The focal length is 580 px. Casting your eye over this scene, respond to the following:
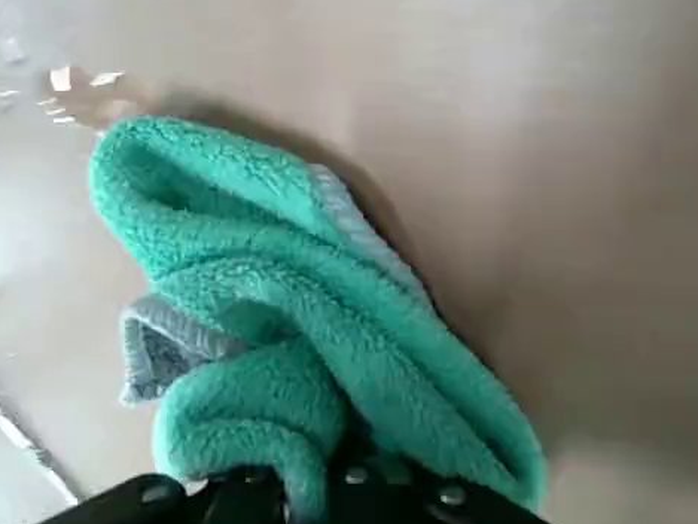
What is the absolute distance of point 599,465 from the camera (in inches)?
5.29

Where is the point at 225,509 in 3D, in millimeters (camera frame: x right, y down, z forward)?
(-21, 42, 98)

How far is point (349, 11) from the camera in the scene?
4.12 inches

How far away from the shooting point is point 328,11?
0.350 ft

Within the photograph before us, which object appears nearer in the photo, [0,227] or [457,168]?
[457,168]

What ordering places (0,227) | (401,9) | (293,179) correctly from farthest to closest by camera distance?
(0,227), (293,179), (401,9)

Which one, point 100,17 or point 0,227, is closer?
point 100,17

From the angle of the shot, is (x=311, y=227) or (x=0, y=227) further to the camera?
(x=0, y=227)

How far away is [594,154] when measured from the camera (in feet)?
0.32

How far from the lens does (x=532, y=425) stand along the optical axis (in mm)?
139

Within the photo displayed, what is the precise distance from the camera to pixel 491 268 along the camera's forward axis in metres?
0.12

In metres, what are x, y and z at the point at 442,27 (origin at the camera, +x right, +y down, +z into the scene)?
(0.016, -0.040, 0.098)

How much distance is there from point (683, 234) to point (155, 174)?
0.11 m

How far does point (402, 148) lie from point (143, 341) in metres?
0.08

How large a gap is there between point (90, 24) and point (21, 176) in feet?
0.28

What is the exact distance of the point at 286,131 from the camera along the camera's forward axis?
128mm

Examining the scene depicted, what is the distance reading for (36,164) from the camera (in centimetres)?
19.3

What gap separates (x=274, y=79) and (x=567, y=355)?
8.5cm

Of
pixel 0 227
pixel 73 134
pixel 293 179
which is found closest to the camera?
pixel 293 179

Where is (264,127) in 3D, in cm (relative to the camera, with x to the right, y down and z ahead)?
(-1.9, -3.1, 13.1)

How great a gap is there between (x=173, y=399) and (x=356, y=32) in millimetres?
81

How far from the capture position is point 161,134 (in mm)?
130
